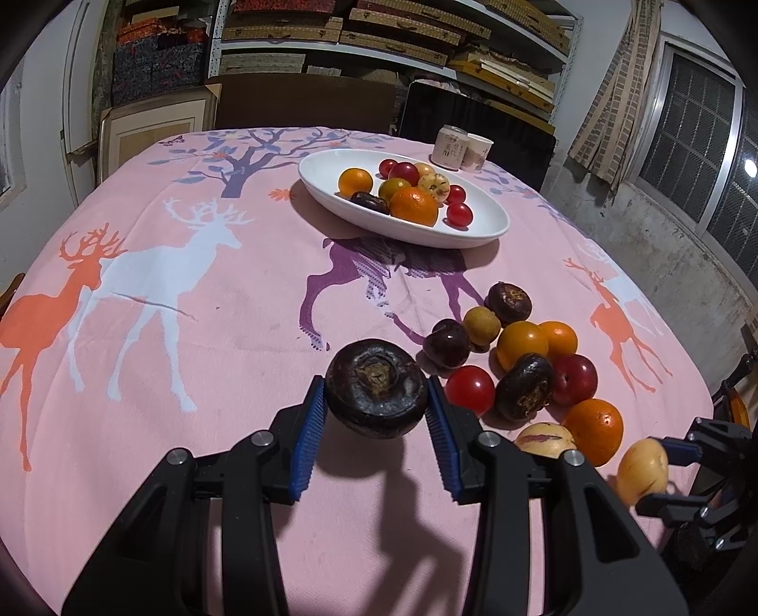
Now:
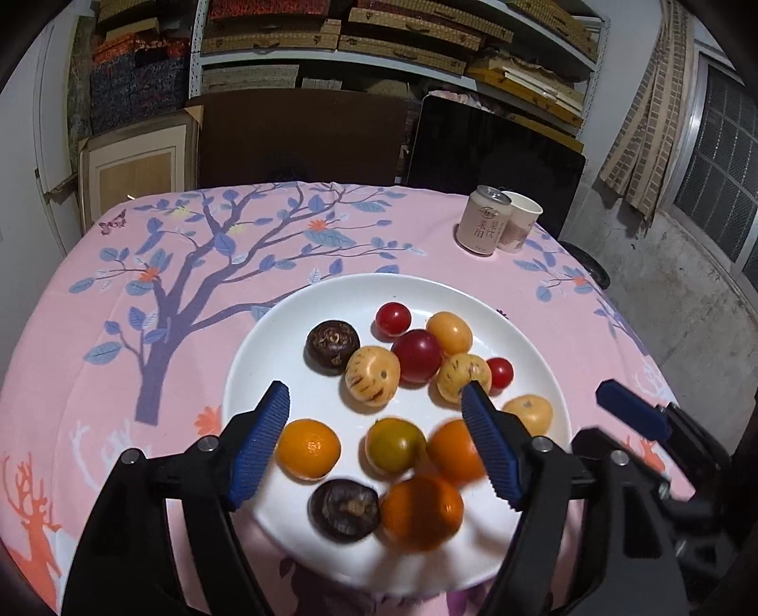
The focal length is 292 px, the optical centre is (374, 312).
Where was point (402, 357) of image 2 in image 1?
[396, 172]
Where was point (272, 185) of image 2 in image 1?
[297, 127]
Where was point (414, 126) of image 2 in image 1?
[402, 108]
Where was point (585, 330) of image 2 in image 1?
[529, 211]
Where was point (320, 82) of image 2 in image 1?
[322, 69]
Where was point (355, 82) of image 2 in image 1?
[352, 70]
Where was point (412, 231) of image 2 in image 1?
[399, 153]
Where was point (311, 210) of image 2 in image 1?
[329, 138]
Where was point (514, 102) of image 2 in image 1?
[490, 90]
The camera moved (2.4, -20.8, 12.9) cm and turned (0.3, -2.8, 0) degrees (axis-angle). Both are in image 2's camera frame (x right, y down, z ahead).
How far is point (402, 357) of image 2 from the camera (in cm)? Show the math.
In image 1: (396, 172)
Lens distortion: too large to triangulate
Estimated depth ~ 20.9 cm
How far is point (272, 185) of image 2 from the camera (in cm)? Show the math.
In image 1: (297, 127)
Lens distortion: too large to triangulate
Estimated depth ~ 44.7 cm
